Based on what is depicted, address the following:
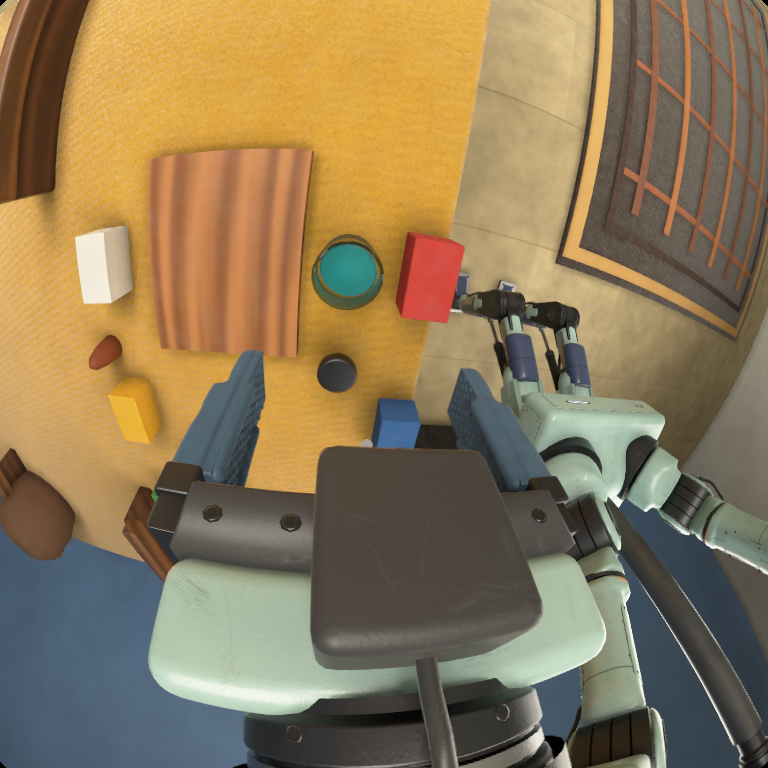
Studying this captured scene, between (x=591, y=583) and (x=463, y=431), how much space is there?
0.320m

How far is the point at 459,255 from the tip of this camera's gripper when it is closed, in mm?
262

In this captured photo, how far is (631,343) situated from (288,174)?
182.1 cm

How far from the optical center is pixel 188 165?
28.5cm

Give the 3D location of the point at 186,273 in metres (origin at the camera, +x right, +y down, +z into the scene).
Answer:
(-0.264, -0.148, 0.362)

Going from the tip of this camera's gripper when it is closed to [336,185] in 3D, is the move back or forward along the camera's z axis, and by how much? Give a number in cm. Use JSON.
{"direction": "forward", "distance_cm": 18.6}

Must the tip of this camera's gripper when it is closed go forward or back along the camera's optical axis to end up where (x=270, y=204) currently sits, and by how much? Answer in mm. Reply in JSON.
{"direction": "forward", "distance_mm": 174}

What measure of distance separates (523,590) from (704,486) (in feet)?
2.386

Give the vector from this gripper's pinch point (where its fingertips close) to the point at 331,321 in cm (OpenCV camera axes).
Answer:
(-6.2, -8.7, 28.6)

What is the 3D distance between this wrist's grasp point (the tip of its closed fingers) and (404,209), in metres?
0.307

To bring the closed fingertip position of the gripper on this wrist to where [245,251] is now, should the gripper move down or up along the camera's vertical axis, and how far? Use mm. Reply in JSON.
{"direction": "up", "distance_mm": 166}

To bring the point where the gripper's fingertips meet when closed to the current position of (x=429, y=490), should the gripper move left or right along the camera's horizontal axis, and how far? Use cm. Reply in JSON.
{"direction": "right", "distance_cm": 1.8}

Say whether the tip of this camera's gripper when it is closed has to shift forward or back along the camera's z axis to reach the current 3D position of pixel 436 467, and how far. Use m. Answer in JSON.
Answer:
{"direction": "back", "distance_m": 0.104}

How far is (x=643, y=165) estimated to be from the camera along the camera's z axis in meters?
0.860

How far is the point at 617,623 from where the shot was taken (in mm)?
208

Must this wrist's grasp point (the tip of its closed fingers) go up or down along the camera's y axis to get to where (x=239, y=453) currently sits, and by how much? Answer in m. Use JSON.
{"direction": "down", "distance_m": 0.026}

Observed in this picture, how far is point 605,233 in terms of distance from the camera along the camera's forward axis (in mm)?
1057

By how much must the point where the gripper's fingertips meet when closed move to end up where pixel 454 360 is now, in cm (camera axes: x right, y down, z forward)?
(31.3, -10.0, 120.7)

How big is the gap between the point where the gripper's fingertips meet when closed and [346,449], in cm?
10.4

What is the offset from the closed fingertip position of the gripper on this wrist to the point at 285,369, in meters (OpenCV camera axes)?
(-0.139, -0.022, 0.320)
